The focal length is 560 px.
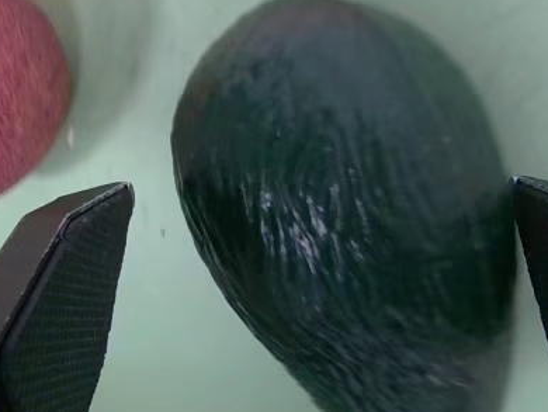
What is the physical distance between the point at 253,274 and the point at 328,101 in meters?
0.029

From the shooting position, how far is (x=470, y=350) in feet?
0.291

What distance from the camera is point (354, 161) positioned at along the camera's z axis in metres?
0.080

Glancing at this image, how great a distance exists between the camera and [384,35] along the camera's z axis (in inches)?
3.51

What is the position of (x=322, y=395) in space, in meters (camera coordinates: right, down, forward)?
(0.008, 0.031, 0.094)

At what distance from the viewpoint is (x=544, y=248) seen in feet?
0.294

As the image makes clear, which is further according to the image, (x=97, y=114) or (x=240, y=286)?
(x=97, y=114)

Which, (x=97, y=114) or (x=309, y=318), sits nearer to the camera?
(x=309, y=318)

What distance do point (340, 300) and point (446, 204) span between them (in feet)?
0.069

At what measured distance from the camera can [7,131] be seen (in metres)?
0.133

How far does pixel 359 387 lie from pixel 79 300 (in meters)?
0.045

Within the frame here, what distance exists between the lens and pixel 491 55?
11.6 cm

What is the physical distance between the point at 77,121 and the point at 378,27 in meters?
0.103

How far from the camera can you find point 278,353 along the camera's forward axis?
0.094 meters

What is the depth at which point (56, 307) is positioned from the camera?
70mm

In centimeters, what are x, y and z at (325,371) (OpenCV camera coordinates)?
(0.8, 2.6, 9.0)

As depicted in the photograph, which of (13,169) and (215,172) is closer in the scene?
(215,172)

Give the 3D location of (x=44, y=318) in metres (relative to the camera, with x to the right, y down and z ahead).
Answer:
(-0.027, 0.013, 0.067)

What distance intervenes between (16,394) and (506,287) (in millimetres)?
73

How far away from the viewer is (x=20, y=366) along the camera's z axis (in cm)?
6.2

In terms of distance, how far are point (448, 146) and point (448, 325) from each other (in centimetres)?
2.7
